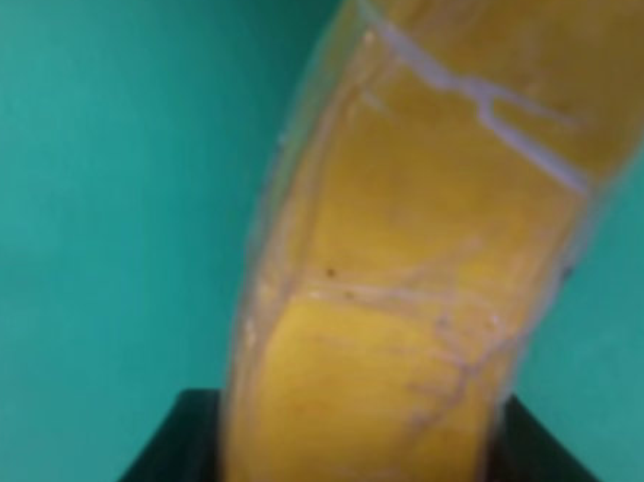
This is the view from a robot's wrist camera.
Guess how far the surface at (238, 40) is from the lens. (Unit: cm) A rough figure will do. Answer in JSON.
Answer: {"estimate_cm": 25}
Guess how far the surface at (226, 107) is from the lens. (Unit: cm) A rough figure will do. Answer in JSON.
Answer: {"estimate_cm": 25}
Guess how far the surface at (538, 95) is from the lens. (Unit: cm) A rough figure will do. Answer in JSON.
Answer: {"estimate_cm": 9}
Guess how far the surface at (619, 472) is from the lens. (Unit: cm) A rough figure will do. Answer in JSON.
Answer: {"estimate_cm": 27}
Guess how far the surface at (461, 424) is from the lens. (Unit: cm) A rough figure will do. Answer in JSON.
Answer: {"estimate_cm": 10}
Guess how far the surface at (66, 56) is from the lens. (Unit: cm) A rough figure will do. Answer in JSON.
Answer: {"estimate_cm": 25}
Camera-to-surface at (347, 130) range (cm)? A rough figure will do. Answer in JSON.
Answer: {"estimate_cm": 9}
